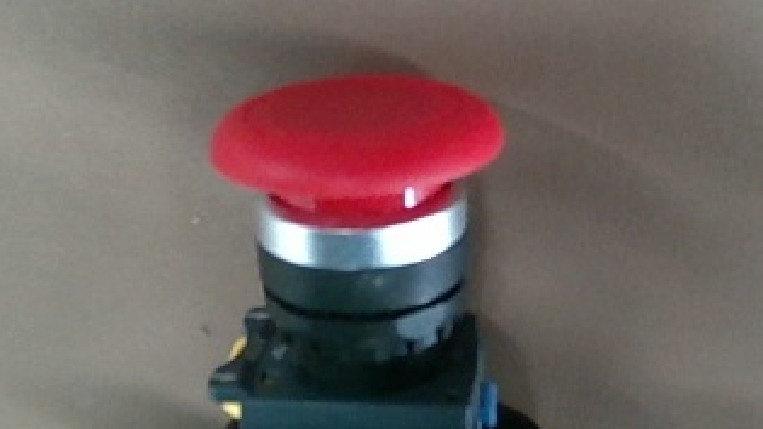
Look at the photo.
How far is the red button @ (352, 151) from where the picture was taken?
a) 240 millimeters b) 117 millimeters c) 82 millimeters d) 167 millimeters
b
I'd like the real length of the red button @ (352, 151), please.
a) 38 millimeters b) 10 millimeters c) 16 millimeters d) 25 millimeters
a
